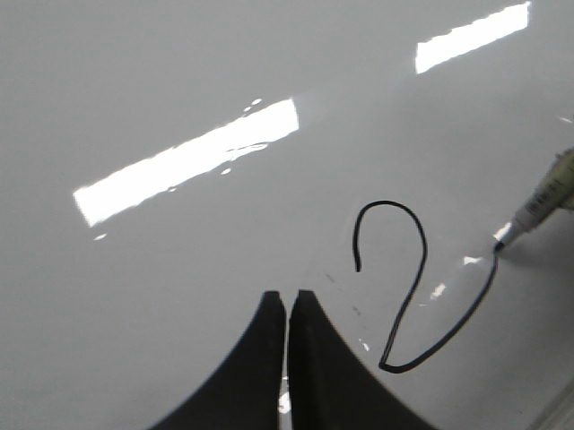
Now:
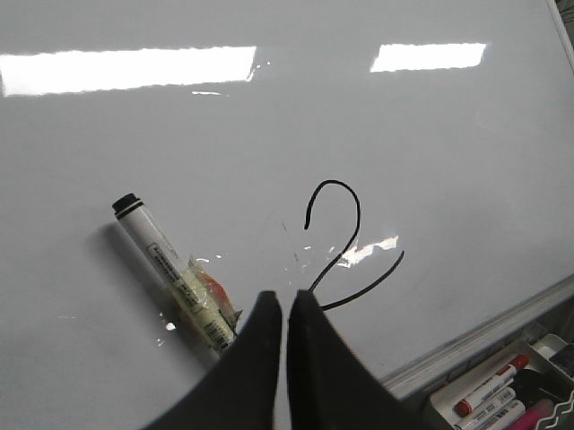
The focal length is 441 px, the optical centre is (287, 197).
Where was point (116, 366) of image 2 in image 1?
out of view
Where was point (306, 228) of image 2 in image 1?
[358, 270]
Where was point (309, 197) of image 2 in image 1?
[352, 231]
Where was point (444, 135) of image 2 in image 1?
[500, 107]
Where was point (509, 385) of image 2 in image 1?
out of view
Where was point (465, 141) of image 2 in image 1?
[530, 104]
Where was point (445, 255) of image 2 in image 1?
[553, 249]
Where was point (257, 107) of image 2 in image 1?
[261, 150]
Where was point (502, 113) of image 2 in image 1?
[565, 58]
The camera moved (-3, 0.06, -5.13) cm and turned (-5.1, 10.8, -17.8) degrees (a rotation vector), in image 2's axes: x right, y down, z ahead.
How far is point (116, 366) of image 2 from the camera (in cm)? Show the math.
Match in image 1: out of view, so can't triangulate
Estimated depth ≈ 22.4 cm
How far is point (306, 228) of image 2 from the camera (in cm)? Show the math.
Match in image 1: (358, 270)
Lens distortion: small
Corrected for the turn = (358, 270) rotated by (5.1, -10.8, 17.8) degrees = (256, 235)
Disparity in x = 256 − 306 = -50 px
Pixels from centre = 256 − 287 = -31 px
Depth = (focal length × move right − pixels from centre × move ahead) ÷ disparity = (441 × (-3) − (-31) × (-5.13)) ÷ (-50) = (-1323 − 159.03) ÷ (-50) = -1482.03 ÷ (-50) = 29.6 cm
